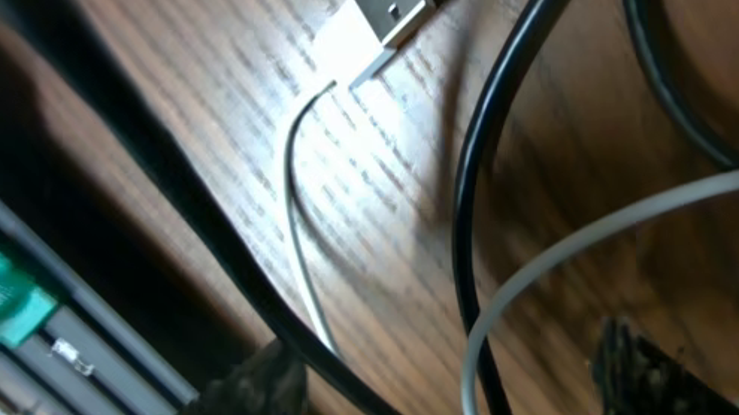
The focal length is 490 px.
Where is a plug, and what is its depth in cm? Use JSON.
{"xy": [376, 18], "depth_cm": 10.1}
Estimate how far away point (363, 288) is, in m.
0.13
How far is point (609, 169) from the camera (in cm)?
10.6
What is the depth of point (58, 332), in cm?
13.8
